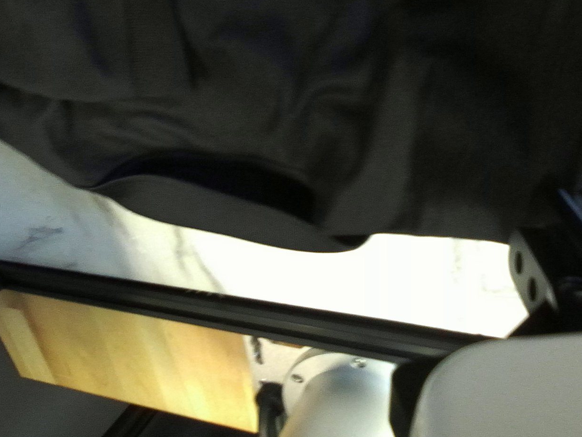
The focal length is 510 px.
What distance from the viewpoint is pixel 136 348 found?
46.5 centimetres

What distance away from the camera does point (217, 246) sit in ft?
1.16

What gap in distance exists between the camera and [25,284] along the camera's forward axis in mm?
443

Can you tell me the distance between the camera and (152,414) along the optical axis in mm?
795

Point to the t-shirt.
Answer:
(426,139)

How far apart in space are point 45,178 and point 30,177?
14 millimetres

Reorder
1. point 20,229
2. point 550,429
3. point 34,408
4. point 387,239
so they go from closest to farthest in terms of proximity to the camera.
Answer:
1. point 550,429
2. point 387,239
3. point 20,229
4. point 34,408

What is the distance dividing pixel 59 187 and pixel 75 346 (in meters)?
0.19

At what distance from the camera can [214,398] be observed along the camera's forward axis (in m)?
0.46

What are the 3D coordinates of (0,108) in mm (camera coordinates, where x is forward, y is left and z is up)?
(303, 158, 60)

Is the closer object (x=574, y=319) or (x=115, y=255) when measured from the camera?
(x=574, y=319)

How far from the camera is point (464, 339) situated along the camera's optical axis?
306 millimetres

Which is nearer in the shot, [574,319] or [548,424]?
[548,424]

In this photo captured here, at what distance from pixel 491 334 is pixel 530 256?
195mm

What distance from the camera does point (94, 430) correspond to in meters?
0.72

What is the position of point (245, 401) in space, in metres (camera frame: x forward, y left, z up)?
(0.443, 0.038, -0.156)

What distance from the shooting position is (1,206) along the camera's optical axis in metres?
0.42

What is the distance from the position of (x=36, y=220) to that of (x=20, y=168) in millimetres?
44
